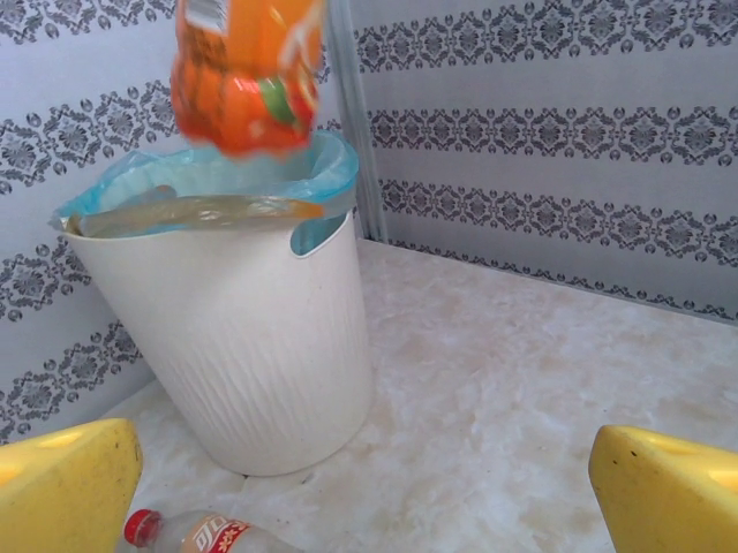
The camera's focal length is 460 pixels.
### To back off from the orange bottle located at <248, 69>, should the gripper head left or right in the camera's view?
Right

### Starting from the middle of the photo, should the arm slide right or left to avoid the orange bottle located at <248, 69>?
Right

